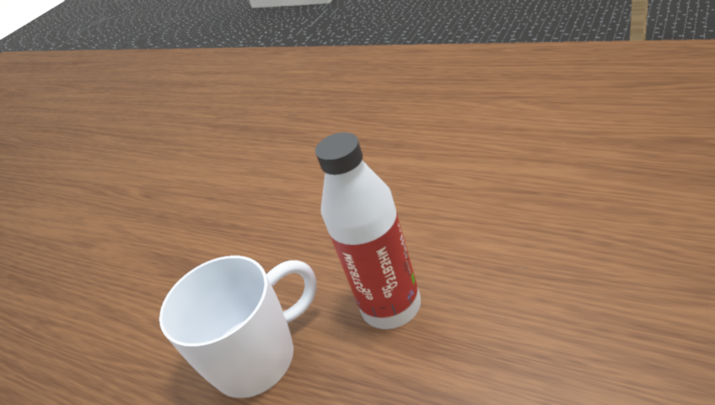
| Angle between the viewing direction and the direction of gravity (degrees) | 51 |
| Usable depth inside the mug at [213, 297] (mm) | 73 |
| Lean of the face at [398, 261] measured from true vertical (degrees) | 0 |
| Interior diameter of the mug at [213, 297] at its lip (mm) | 82 |
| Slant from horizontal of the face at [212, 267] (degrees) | 89 |
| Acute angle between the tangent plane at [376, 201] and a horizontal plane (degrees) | 68 |
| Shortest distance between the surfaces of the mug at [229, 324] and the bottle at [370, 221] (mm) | 27 |
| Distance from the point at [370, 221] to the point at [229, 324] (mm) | 185 |
